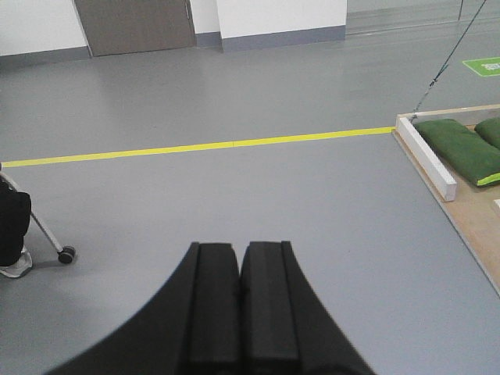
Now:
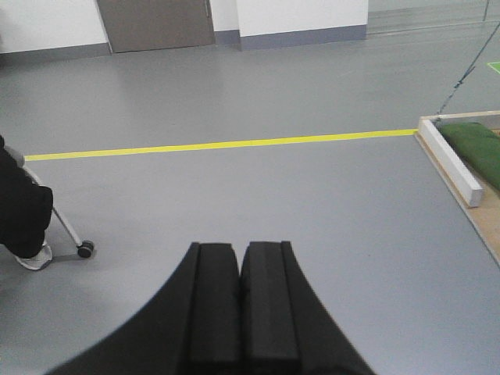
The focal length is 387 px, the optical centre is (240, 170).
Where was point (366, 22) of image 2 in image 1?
[344, 22]
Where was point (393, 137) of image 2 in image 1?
[372, 135]
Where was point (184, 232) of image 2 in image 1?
[167, 234]
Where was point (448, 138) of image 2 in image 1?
[424, 135]
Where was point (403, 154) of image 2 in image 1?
[382, 151]
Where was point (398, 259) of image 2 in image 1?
[378, 254]
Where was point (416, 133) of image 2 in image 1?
[393, 131]
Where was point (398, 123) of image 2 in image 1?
[377, 121]
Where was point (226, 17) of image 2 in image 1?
[207, 19]
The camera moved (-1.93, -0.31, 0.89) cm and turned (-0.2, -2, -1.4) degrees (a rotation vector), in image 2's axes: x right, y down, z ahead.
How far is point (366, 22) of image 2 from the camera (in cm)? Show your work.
Same point in image 1: (344, 22)
Lens distortion: small
Without the rotation = (344, 22) rotated by (0.2, 2, 1.4) degrees = (362, 22)
Parallax in x = 362 - 366 = -4 px, too small to triangulate
Depth: about 289.7 cm
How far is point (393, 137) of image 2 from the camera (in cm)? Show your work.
Same point in image 1: (372, 135)
Lens distortion: small
Without the rotation = (372, 135) rotated by (0.2, 2, 1.4) degrees = (388, 137)
Parallax in x = 388 - 393 = -5 px, too small to triangulate
Depth: about 179.7 cm
